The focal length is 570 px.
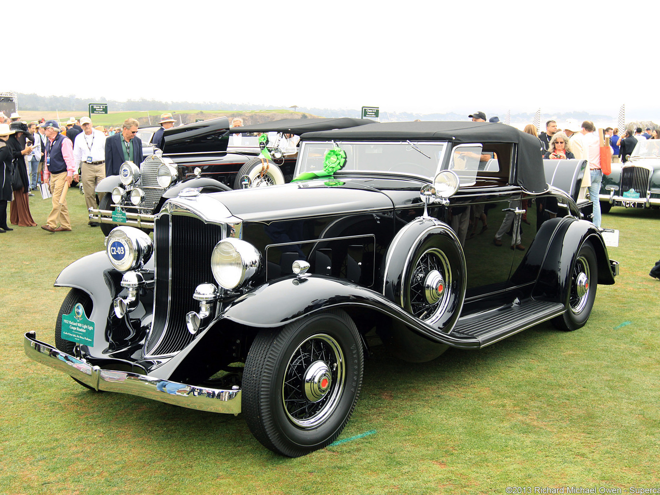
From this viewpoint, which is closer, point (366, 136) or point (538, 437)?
point (538, 437)

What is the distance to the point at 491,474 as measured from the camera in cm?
276

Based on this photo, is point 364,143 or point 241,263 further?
point 364,143

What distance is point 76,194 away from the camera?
52.2 ft

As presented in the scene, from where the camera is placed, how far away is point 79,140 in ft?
33.1

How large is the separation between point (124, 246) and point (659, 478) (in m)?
3.17

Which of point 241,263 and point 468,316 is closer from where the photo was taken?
point 241,263

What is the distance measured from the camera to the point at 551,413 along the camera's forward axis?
11.3 ft

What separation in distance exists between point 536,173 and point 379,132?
1517 mm

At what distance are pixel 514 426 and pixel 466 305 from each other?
136 cm

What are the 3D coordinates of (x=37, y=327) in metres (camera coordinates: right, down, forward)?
(-2.48, 0.68, 4.77)

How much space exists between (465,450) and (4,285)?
5325mm

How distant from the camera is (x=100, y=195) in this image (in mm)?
8971

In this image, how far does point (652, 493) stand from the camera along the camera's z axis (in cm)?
261

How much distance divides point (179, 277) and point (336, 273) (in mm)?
970

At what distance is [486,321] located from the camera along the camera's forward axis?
4.39m

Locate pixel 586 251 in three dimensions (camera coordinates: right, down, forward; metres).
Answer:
(2.33, 0.04, 5.24)

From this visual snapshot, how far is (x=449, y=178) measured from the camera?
387 centimetres

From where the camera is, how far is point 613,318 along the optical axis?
543 cm

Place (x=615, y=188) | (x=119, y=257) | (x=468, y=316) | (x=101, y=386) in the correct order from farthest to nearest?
(x=615, y=188) → (x=468, y=316) → (x=119, y=257) → (x=101, y=386)

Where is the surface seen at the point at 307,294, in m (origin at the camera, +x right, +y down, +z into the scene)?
(-0.12, 0.24, 2.88)

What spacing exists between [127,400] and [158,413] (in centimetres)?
31

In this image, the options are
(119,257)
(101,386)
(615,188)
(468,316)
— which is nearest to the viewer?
(101,386)
